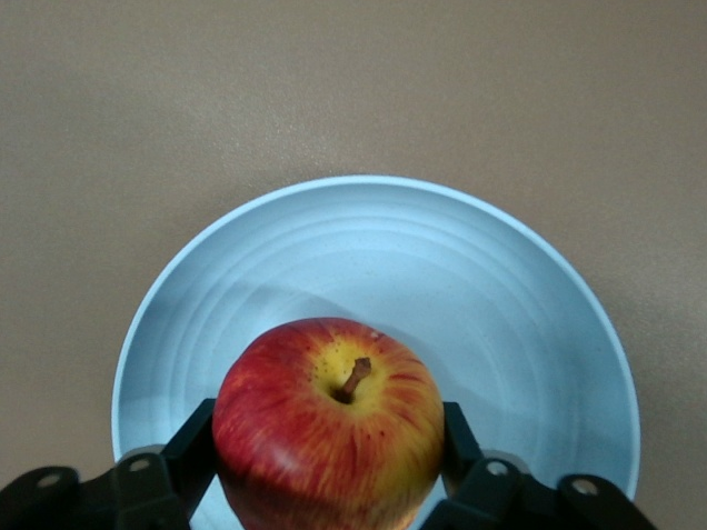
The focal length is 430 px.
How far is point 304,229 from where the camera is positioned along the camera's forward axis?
17.0 cm

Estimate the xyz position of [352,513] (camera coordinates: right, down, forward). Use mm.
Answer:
(0, 62, 105)

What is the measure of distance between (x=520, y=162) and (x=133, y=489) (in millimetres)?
166

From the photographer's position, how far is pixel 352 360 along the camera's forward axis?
0.132 m

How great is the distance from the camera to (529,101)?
169mm

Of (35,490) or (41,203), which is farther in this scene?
(41,203)

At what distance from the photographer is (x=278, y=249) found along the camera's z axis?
6.78 inches

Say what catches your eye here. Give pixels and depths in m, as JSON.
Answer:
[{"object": "light blue plate", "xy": [444, 277], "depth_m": 0.170}]

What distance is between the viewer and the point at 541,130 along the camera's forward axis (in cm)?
16.9

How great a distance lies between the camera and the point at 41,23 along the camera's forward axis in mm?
186

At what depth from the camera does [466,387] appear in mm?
173

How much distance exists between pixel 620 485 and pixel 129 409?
18.9 centimetres

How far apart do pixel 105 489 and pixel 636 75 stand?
0.223 metres

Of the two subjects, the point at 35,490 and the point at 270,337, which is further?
the point at 270,337

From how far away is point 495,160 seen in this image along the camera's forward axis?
0.562 ft

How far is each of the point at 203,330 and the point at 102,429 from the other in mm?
73

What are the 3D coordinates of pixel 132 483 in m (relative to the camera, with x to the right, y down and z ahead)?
(-0.053, 0.053, 0.103)

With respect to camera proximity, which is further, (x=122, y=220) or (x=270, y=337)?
(x=122, y=220)
